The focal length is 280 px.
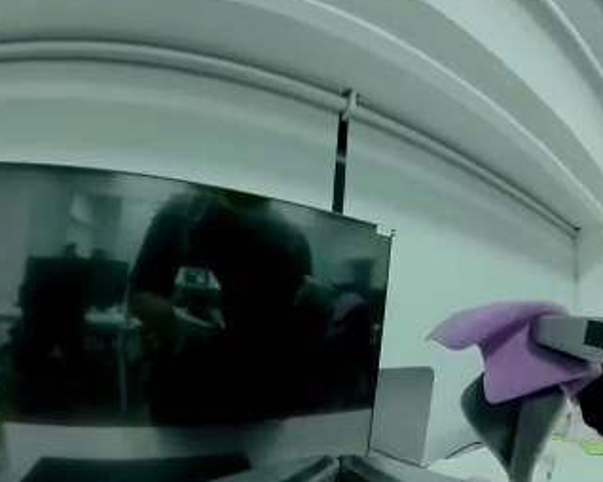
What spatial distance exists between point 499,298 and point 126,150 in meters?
1.44

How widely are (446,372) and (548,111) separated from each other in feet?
4.00

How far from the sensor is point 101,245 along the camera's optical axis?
0.26 meters

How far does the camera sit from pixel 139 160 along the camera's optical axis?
714mm

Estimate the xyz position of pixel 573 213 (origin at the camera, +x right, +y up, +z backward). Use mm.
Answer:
(1596, 265, -1315)

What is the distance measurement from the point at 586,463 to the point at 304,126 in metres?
1.31

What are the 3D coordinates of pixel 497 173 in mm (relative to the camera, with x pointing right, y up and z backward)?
(892, 358, -1183)

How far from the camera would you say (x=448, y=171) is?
109.2 cm

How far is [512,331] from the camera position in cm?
21.2

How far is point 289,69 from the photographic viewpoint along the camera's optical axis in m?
0.87

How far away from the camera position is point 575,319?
0.16m

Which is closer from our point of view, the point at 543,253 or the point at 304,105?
the point at 304,105

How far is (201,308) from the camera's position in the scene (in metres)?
0.28

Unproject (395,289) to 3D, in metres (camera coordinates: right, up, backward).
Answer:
(0.301, -0.149, -0.883)

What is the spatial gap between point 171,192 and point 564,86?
1.51 m

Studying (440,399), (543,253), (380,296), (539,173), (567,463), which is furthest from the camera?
(543,253)

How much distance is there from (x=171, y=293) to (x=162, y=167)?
564 mm

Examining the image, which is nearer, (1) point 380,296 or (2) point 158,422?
(2) point 158,422

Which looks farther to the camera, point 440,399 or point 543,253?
point 543,253

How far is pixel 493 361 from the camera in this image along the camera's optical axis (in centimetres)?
21.6

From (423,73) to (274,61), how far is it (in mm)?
447

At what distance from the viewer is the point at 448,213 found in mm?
1043

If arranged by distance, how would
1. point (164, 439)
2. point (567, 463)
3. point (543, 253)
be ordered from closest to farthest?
point (164, 439) < point (567, 463) < point (543, 253)
